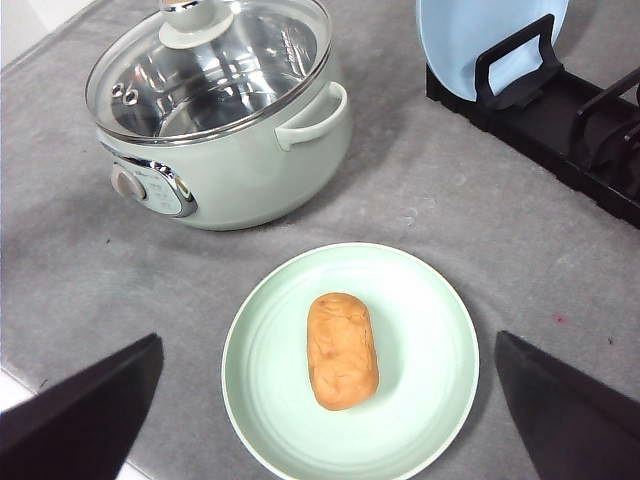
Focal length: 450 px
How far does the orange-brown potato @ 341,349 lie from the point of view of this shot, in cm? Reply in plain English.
The orange-brown potato @ 341,349 lies at roughly 31.5cm from the camera.
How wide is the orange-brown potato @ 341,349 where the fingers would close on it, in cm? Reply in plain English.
The orange-brown potato @ 341,349 is roughly 4.8cm across.
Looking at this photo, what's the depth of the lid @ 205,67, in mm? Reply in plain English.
From where the picture was taken, the lid @ 205,67 is about 527mm away.
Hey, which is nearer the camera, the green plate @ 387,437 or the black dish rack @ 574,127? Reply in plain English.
Out of the green plate @ 387,437 and the black dish rack @ 574,127, closest to the camera is the green plate.
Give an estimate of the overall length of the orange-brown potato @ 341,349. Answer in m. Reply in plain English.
The longest measurement of the orange-brown potato @ 341,349 is around 0.085m.
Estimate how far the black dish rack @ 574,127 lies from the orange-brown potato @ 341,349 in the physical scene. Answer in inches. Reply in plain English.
The direct distance between the orange-brown potato @ 341,349 and the black dish rack @ 574,127 works out to 11.2in.
